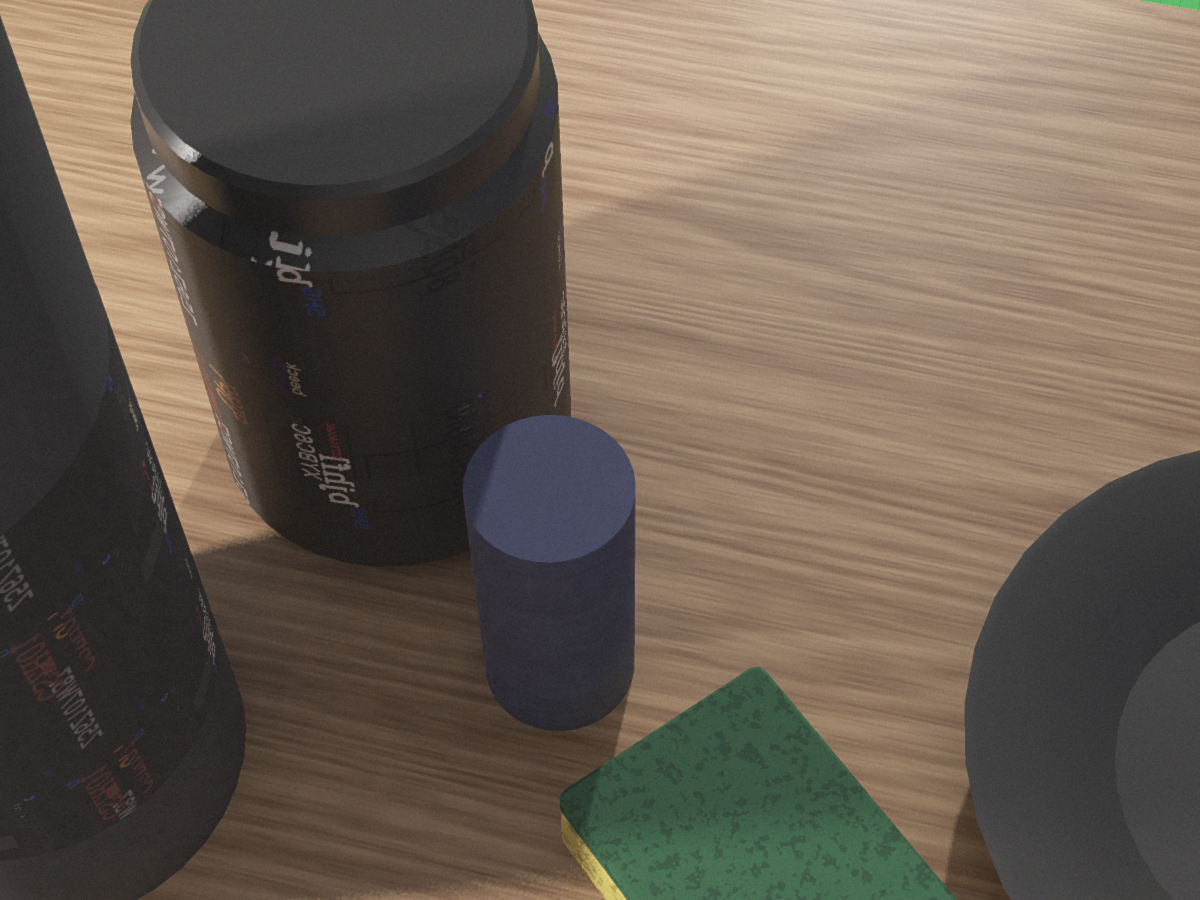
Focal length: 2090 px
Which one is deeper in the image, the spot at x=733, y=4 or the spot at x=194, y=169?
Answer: The spot at x=733, y=4
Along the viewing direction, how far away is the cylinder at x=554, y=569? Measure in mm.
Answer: 430 millimeters
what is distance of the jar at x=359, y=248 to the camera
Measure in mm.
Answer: 413 millimeters
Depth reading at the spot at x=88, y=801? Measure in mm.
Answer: 429 millimeters
